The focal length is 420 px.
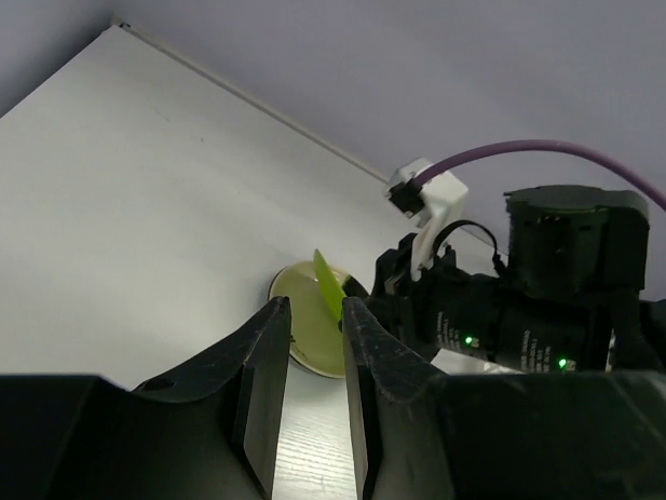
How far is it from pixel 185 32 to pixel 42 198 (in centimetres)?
36.2

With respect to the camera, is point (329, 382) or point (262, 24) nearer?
point (329, 382)

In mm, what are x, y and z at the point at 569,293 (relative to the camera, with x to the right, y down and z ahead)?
(129, 24, 230)

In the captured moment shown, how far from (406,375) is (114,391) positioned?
0.053 meters

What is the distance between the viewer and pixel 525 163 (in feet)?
2.424

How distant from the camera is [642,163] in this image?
0.714 meters

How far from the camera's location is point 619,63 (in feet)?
1.982

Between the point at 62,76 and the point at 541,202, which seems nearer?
the point at 541,202

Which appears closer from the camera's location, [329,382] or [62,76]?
[329,382]

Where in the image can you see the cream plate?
[307, 334]

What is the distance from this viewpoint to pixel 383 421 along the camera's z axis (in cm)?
4.6

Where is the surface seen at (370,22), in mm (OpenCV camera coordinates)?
(53, -321, 598)

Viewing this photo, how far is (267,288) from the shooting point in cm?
49.0

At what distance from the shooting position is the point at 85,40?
575 mm

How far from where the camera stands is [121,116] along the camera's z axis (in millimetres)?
513

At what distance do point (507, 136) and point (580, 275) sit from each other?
1.785ft

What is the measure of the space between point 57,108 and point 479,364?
630 millimetres

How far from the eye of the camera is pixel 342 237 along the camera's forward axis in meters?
0.615
